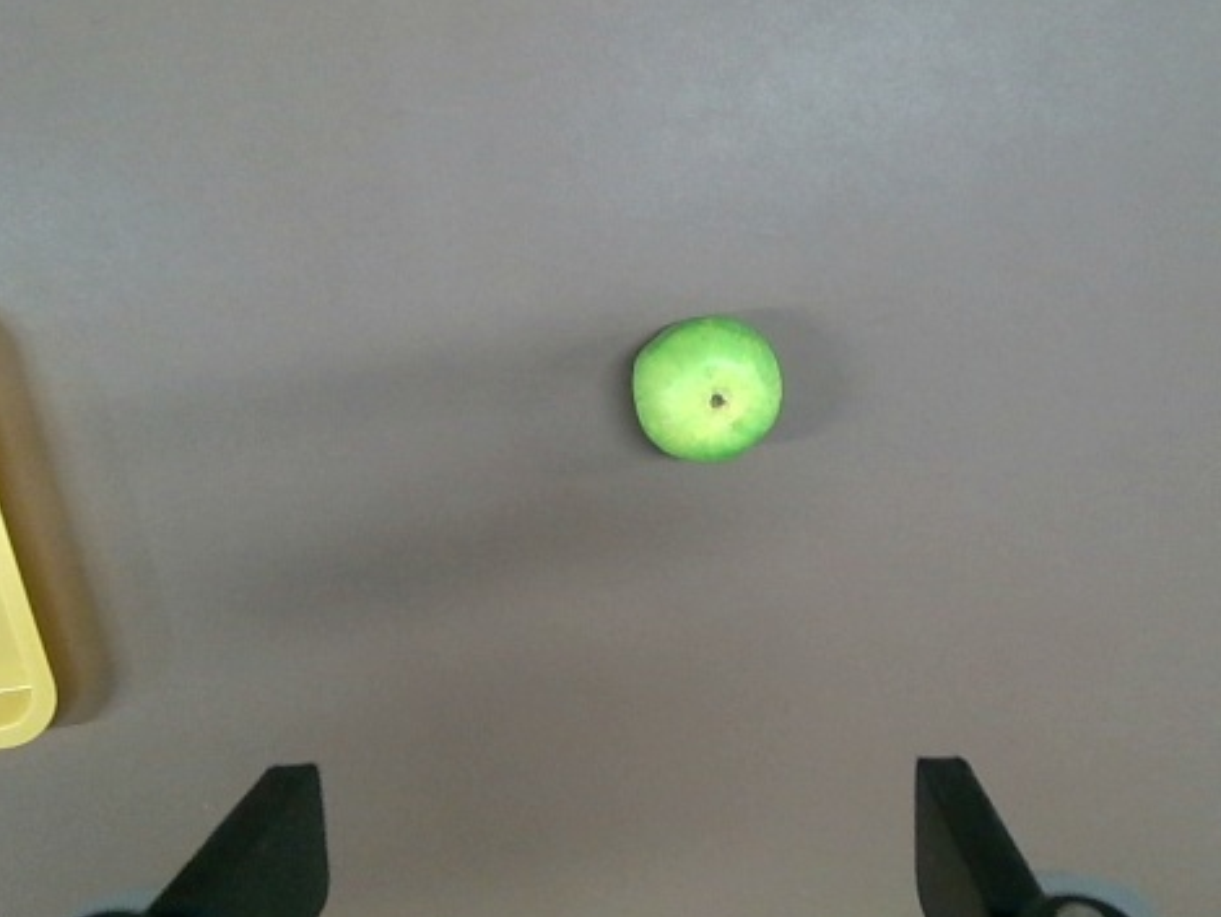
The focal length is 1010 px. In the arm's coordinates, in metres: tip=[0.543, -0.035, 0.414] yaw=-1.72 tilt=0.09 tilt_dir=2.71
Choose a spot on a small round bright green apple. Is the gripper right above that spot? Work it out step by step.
Small round bright green apple: at (707, 377)
Going straight down, the gripper lands at: (674, 395)
Error right in the image ~ 0.017 m
Error up in the image ~ 0.009 m
Image right, in the arm's axes = (cos(yaw), sin(yaw)) = (cos(-1.72), sin(-1.72)) = (-0.149, -0.989)
Image up, in the arm's axes = (-sin(yaw), cos(yaw)) = (0.989, -0.149)
Move = error right * image right + error up * image up = 0.017 * (-0.149, -0.989) + 0.009 * (0.989, -0.149) = (0.006, -0.018) m
Target = tip + move = (0.543, -0.035) + (0.006, -0.018) = (0.549, -0.053) m
Distance to move = sqrt(0.006**2 + (-0.018)**2) = 0.019 m
Lined up (within 0.02 m)? 0.019 < 0.02, so yes
